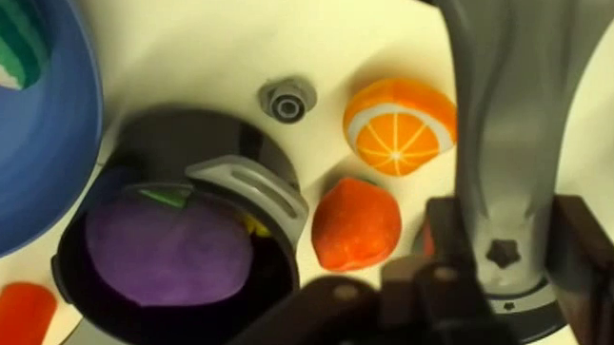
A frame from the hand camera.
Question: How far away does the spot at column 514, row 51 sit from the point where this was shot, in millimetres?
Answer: About 142 mm from the camera.

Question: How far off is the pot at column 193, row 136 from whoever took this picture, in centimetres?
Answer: Looks like 35.2 cm.

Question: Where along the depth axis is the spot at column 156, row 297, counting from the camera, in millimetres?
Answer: Maybe 366 mm.

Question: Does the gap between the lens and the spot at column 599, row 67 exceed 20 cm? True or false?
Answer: True.

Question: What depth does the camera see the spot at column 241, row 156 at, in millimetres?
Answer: That's 318 mm.

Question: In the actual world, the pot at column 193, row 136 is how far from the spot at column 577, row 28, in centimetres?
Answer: About 24.2 cm.

